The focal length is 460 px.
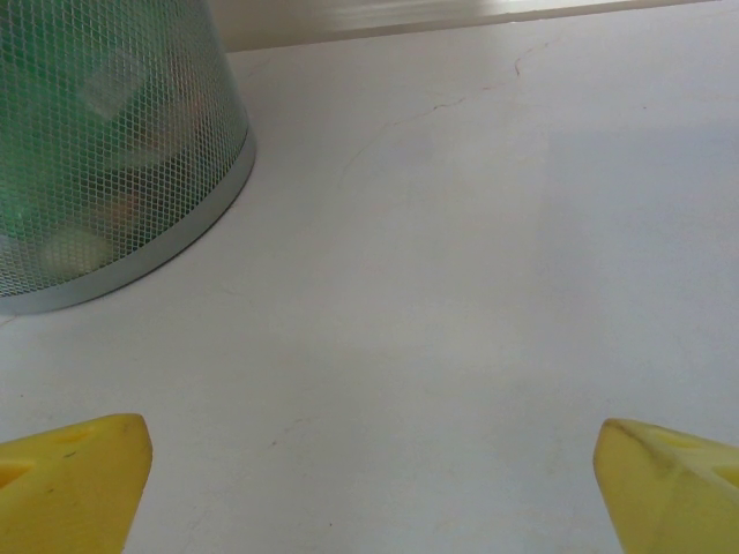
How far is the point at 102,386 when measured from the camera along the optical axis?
203 mm

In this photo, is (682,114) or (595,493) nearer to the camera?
(595,493)

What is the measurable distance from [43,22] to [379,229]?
158 mm

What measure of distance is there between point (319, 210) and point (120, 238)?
10.1cm

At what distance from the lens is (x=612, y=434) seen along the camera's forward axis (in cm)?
8.9

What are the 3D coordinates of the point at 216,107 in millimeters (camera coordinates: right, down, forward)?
(-80, -90, 239)

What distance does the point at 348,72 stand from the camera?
13.89 inches

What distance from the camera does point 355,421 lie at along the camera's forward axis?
171 mm

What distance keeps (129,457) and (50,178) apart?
0.487ft

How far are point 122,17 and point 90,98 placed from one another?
0.04 m

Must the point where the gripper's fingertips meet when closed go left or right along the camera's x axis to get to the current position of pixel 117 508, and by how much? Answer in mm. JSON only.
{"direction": "left", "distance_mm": 48}

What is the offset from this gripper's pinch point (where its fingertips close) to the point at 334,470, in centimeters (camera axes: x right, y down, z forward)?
(-1.3, 3.5, 6.8)

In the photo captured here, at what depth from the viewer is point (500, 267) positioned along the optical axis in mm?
205

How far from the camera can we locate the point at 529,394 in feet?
0.55

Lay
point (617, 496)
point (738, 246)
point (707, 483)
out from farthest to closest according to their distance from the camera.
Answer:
point (738, 246) > point (617, 496) > point (707, 483)

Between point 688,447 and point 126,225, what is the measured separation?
228 millimetres

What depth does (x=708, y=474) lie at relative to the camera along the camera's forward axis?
0.07 meters

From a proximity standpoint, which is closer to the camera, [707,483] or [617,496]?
[707,483]

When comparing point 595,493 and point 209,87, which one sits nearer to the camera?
point 595,493

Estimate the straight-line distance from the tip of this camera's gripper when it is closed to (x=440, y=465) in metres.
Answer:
0.07

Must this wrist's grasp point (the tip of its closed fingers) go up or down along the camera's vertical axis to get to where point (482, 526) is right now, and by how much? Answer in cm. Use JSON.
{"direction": "down", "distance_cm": 4.5}

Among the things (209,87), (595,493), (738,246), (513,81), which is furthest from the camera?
(513,81)

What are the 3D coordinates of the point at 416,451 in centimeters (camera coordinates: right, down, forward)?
(1.7, 6.2, 16.0)

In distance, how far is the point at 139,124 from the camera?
20.0 centimetres

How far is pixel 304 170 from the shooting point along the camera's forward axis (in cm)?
28.0

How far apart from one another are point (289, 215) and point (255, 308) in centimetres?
6.4

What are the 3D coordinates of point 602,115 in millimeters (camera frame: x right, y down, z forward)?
(137, -94, 262)
